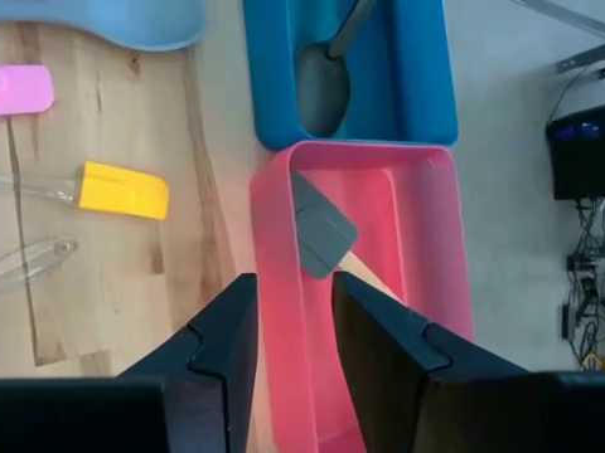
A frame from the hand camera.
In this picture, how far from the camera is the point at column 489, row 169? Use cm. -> Roughly 212.0 centimetres from the viewpoint.
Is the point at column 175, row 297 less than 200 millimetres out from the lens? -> no
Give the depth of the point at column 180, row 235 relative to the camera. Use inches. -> Maybe 11.6 inches.
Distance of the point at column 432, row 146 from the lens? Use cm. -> About 36.1 centimetres.
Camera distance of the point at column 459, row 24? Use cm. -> 206.7 centimetres.
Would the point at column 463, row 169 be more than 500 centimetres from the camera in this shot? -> no
